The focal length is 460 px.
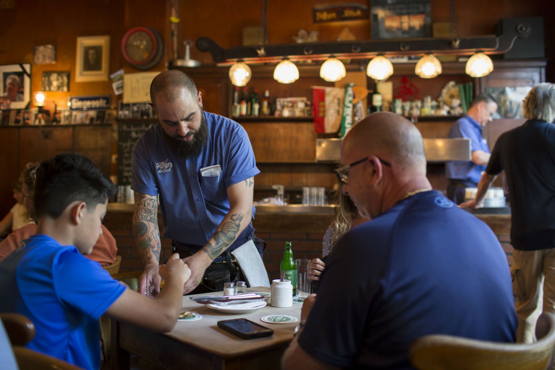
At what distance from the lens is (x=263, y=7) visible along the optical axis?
6.68 metres

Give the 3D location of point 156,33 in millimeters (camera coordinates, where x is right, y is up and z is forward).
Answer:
(-1692, 2116, 6484)

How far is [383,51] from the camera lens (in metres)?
4.95

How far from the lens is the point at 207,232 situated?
7.55 ft

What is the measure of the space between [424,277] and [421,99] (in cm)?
598

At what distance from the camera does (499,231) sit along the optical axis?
170 inches

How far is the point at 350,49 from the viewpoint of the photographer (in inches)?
196

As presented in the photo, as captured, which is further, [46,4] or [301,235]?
[46,4]

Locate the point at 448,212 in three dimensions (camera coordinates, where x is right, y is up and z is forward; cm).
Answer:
(38, -6, 104)

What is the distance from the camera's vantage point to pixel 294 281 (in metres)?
2.08

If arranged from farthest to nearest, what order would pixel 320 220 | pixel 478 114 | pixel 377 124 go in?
pixel 478 114 > pixel 320 220 > pixel 377 124

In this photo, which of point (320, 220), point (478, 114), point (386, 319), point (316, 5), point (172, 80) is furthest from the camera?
point (316, 5)

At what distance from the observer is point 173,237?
239 cm

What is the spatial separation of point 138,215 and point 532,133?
2.54 meters

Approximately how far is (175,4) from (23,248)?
606 centimetres

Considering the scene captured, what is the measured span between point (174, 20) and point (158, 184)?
472 cm

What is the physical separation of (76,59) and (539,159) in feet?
21.5

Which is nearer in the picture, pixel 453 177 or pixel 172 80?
pixel 172 80

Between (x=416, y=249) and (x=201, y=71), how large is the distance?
19.4 feet

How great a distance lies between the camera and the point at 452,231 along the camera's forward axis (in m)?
1.00

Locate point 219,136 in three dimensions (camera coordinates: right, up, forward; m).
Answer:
(-0.29, 0.24, 2.34)

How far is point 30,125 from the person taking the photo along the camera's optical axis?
7.14 metres

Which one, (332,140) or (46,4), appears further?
(46,4)
